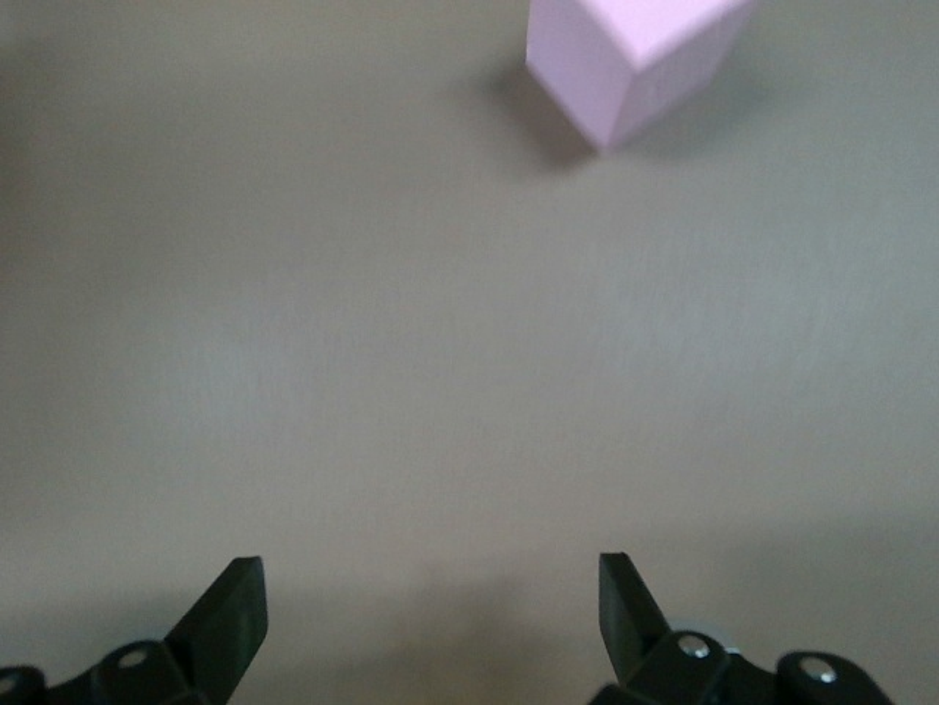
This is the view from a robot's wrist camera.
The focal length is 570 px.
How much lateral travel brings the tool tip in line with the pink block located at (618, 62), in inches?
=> I'd say 2.5 inches to the right.
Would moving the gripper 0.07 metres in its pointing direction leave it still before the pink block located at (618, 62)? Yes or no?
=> no
